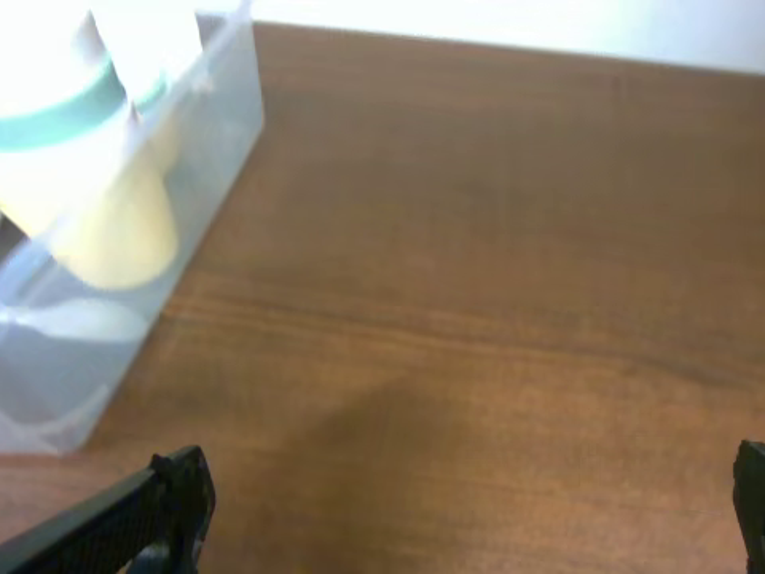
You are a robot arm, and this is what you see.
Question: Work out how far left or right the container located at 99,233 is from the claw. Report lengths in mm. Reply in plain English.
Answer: The side-to-side move that centers the gripper on the container located at 99,233 is 161 millimetres to the left.

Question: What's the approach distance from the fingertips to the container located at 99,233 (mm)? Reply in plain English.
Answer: In the pointing direction, the distance still to close between the jaws and the container located at 99,233 is 144 millimetres.

